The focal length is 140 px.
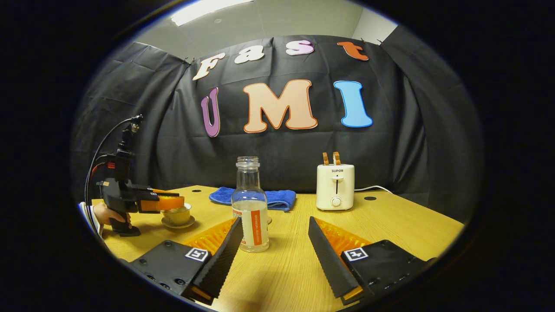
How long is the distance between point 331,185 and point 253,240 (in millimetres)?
286

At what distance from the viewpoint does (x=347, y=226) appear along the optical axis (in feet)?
0.906

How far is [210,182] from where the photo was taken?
0.813 m

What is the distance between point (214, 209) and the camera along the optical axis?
41.8 cm

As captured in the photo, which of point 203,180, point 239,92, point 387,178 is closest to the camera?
point 387,178

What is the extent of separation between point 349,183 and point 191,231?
45.6cm

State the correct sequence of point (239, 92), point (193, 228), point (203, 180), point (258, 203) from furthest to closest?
point (203, 180)
point (239, 92)
point (193, 228)
point (258, 203)

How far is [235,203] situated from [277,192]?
39.5 centimetres

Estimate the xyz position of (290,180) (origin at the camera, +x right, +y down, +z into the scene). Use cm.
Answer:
(5.8, 11.3, 66.6)

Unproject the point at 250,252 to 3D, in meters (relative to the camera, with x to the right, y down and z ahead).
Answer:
(-0.051, 0.196, 0.199)

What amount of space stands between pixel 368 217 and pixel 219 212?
1.509 ft

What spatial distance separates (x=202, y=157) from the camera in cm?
81.9

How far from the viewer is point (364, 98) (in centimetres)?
51.9

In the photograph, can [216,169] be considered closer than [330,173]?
No

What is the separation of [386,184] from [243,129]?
0.814 metres

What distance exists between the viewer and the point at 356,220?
0.298 m

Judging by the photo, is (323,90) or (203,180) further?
(203,180)

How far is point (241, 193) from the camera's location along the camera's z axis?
0.207m

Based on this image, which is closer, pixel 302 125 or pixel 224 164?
pixel 302 125

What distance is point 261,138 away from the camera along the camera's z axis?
27.25 inches

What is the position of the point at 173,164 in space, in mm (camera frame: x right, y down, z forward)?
(-871, 50, 913)

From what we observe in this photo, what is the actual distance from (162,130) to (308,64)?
4.306 ft

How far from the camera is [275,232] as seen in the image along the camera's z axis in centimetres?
29.0
